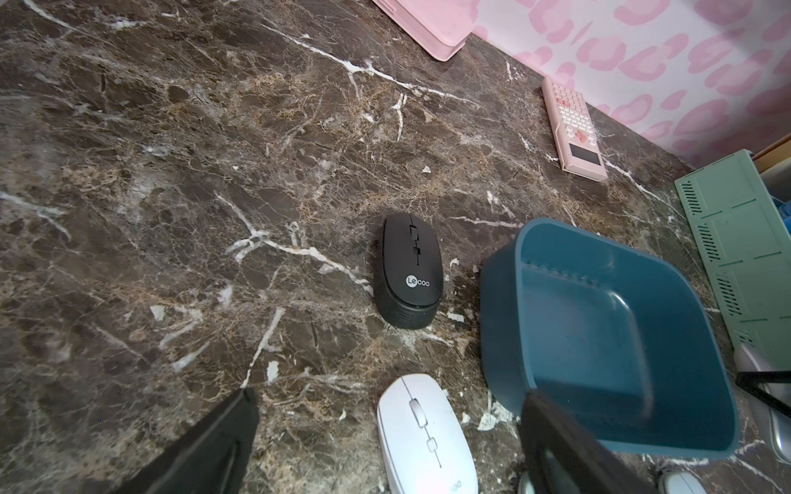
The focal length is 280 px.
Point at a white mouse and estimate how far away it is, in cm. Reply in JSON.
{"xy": [429, 464], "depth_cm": 18.0}
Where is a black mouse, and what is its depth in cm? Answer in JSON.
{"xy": [408, 270], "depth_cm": 22.2}
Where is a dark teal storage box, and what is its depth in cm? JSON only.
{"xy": [597, 332], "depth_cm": 30.5}
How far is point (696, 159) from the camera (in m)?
0.564
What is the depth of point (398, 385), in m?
0.203
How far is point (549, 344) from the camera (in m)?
0.276
